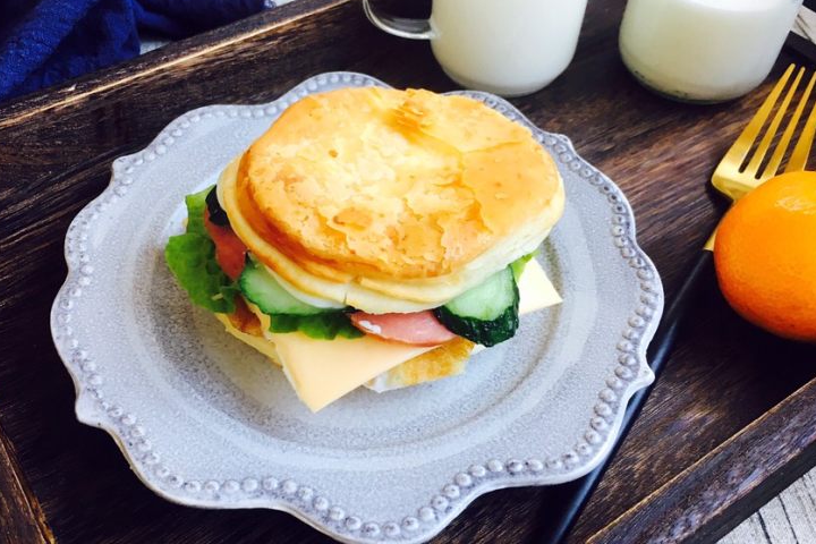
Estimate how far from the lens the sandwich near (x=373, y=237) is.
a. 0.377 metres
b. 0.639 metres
a. 0.377 metres
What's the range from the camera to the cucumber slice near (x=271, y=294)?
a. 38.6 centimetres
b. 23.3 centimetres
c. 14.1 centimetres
a. 38.6 centimetres
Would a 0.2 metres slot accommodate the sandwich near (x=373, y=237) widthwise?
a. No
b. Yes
b. Yes
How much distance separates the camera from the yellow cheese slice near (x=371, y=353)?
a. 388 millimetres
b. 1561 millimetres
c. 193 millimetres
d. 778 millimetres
a. 388 millimetres
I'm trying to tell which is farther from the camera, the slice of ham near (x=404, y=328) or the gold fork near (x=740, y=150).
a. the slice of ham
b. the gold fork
b. the gold fork
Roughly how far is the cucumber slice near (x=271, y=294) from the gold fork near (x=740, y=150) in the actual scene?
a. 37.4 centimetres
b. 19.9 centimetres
b. 19.9 centimetres
